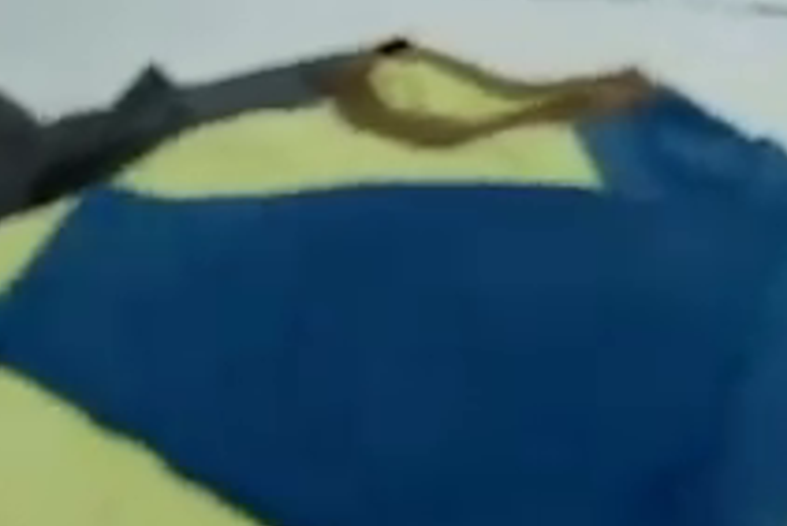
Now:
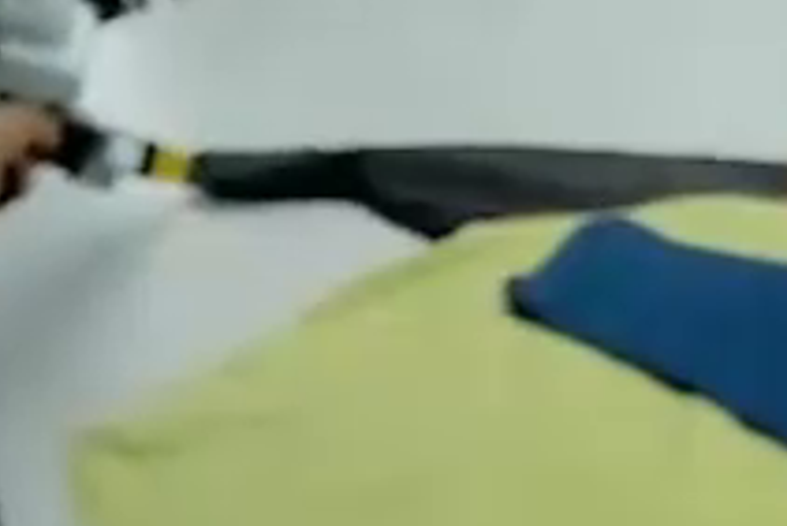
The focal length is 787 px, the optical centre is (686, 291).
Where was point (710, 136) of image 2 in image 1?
[302, 47]
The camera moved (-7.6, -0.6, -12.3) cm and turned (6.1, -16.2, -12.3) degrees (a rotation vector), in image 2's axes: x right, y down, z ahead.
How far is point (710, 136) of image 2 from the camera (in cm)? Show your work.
Same point in image 1: (302, 47)
Lens distortion: too large to triangulate
Estimated depth ≈ 51.3 cm
